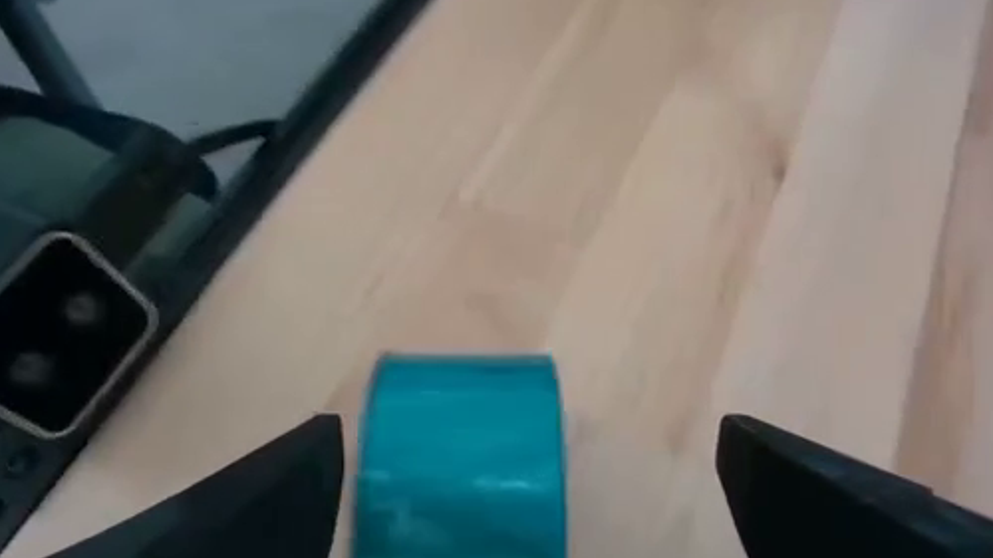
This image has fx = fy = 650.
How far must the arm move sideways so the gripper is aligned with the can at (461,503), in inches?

Left by 0.5in.

